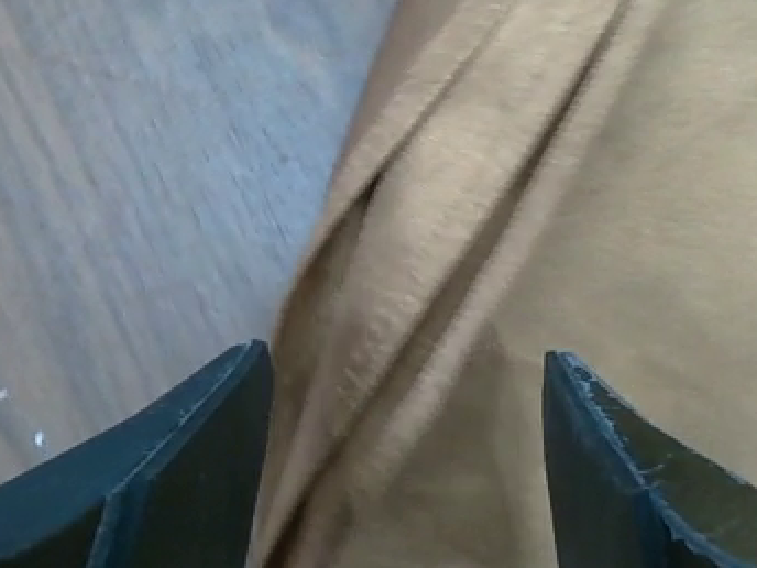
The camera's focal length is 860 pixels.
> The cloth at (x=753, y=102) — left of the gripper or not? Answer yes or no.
no
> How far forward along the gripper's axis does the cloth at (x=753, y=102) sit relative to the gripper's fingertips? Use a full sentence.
Only counting the approach direction, the cloth at (x=753, y=102) is forward of the fingertip plane by 0.06 m.
